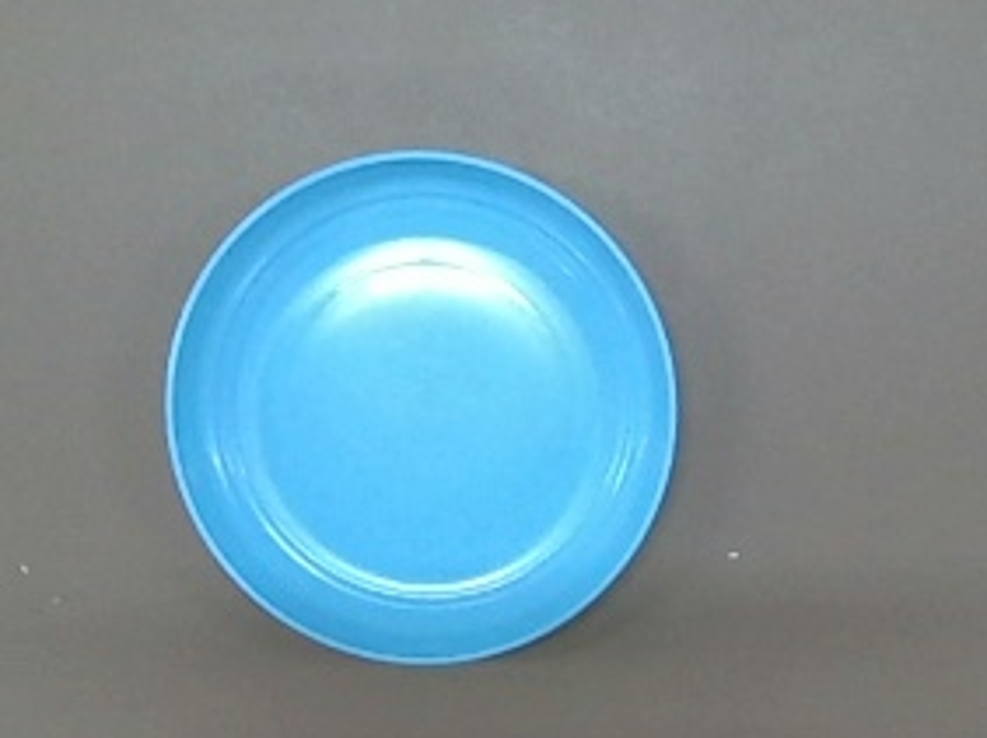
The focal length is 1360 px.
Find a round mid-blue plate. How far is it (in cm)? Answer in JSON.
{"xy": [421, 369], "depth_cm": 53.9}
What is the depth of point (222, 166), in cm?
53.3
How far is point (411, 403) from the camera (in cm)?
54.1
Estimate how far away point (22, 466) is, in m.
0.556
